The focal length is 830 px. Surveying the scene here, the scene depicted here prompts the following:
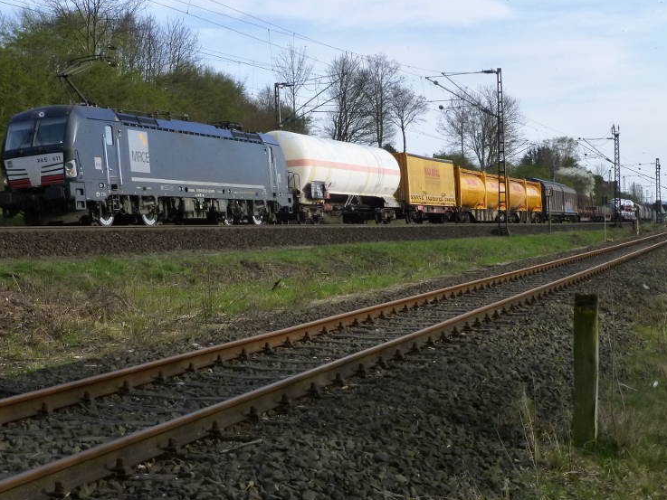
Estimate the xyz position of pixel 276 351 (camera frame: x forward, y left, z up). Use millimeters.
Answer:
(9217, 630, -1117)

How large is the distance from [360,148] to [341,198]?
2.57 metres

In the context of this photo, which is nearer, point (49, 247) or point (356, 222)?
point (49, 247)

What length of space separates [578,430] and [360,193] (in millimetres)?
27379

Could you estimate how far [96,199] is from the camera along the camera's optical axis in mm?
20279

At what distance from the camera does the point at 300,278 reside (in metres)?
18.0

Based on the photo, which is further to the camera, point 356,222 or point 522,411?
point 356,222

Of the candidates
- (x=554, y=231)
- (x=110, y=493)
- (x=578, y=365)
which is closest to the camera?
(x=110, y=493)

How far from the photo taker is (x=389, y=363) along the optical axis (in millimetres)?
8568

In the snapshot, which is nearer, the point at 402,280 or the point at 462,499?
the point at 462,499

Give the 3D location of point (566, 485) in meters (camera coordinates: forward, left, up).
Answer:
(5.44, -1.48, -1.51)

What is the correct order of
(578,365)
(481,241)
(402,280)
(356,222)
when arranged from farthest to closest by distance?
(356,222) → (481,241) → (402,280) → (578,365)

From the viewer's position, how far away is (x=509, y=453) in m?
5.98

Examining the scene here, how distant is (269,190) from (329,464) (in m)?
22.9

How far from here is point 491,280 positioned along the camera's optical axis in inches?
681

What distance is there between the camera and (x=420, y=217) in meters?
39.2

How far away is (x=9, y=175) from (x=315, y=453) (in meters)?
17.6

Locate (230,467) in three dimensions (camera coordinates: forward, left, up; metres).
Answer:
(5.00, 0.62, -1.30)

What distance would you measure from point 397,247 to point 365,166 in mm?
9012

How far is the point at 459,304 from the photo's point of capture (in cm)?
1371

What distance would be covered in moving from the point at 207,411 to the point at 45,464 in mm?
1301

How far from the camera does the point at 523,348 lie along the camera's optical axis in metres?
9.98

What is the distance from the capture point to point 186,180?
23.6m
